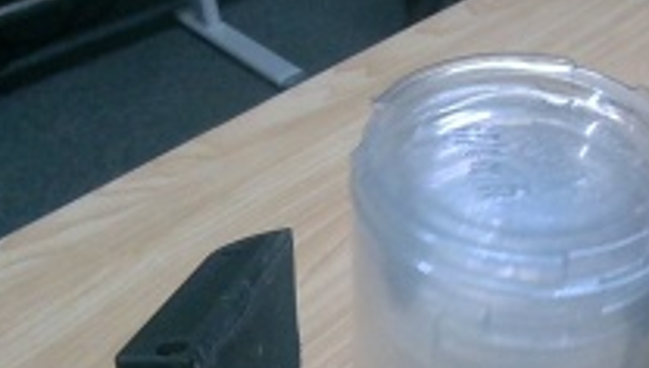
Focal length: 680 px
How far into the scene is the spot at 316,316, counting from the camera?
0.32 m

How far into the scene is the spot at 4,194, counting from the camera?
1.37 m

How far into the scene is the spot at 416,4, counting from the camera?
1.61 m

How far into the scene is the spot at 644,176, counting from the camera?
0.09 m

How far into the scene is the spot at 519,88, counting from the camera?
0.11 m

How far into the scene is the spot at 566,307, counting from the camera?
0.08 m

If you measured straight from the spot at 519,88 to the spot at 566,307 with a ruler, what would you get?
0.04 m

